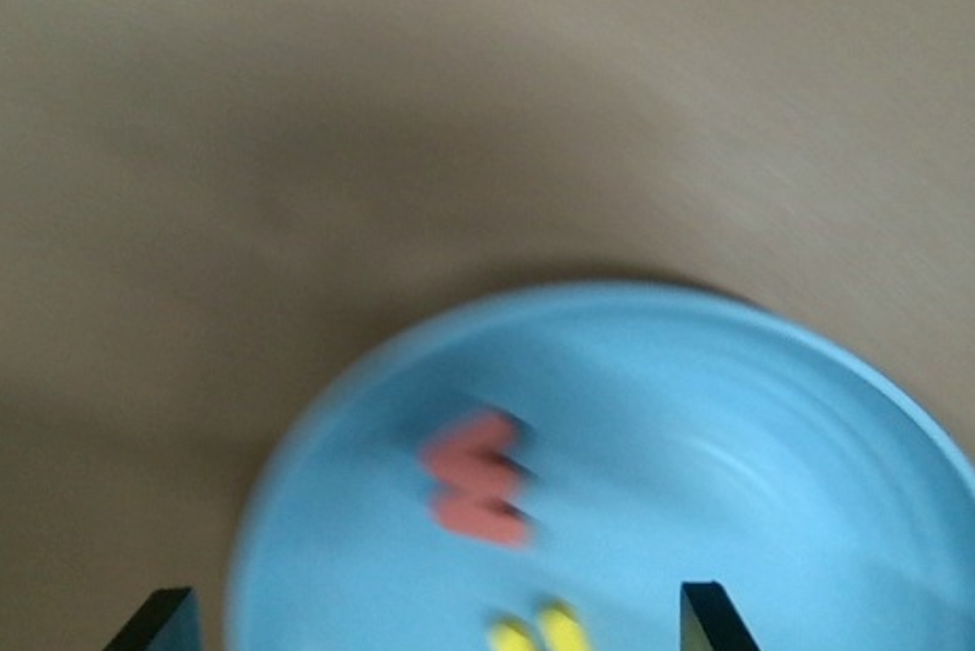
Q1. I need the offset from my fingertips to the blue plate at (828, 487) along my own left/right, up/down and forward/back axes. Tell me briefly.
A1. About 0.097m to the right, 0.006m up and 0.044m forward.

